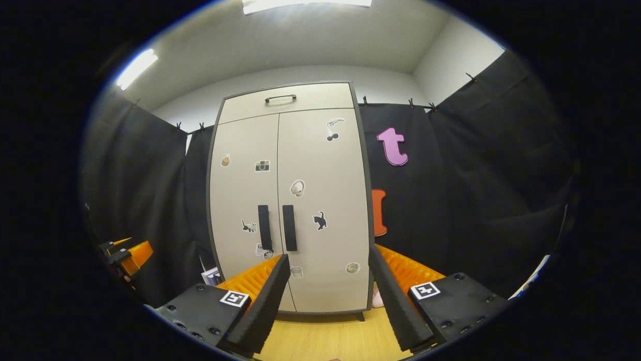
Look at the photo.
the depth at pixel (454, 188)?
~75.4 centimeters
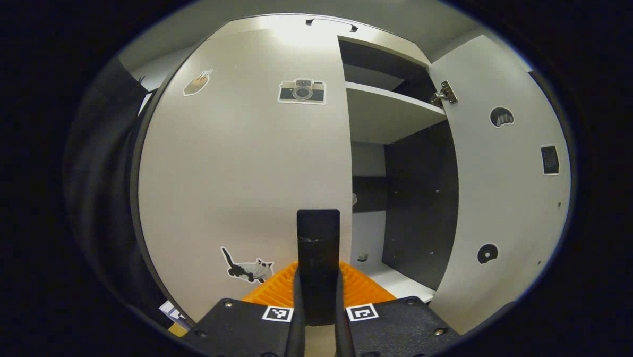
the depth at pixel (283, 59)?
~17.7 centimeters
